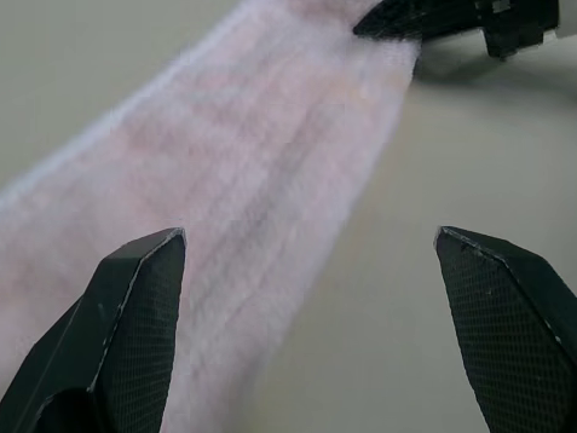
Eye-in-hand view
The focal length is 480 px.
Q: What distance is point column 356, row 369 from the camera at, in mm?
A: 148 millimeters
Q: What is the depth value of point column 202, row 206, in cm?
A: 18.6 centimeters
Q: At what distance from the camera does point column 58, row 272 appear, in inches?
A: 6.2 inches
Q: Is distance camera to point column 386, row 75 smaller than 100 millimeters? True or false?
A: false
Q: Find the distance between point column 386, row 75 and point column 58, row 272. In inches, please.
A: 7.5 inches
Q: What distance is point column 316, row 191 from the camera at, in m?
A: 0.199 meters
